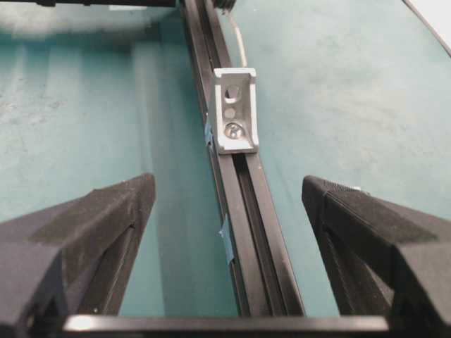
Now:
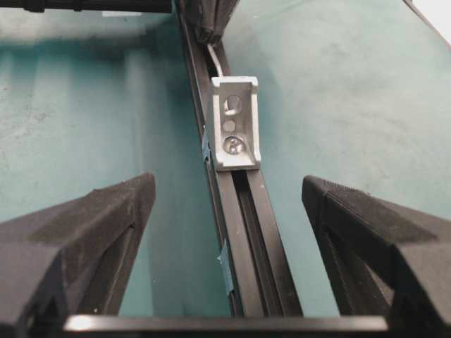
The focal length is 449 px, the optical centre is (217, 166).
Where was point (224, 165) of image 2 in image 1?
[225, 148]
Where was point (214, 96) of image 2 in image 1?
[216, 86]
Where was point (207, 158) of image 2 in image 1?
[210, 143]
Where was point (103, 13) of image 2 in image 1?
[109, 7]
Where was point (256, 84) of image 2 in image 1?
[254, 75]
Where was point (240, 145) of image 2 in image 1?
[240, 130]
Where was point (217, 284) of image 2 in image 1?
[219, 256]
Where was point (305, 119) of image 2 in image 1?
[301, 107]
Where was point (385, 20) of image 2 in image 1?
[379, 13]
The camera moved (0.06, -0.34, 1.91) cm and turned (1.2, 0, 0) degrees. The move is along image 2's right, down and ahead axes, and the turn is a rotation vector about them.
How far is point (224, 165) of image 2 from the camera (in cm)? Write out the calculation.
Match in image 1: (225, 148)
Lens distortion: small
Corrected for the turn = (225, 148) rotated by (-1.2, 0, 0) degrees = (225, 157)
Parallax in y = 157 - 165 = -8 px, too small to triangulate
Depth by eye ≈ 18.1 cm
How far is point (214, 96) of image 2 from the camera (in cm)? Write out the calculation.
Match in image 1: (216, 86)
Lens distortion: small
Corrected for the turn = (216, 86) rotated by (-1.2, 0, 0) degrees = (216, 96)
Parallax in x = 216 - 214 = 2 px, too small to triangulate
Depth by eye ≈ 18.2 cm
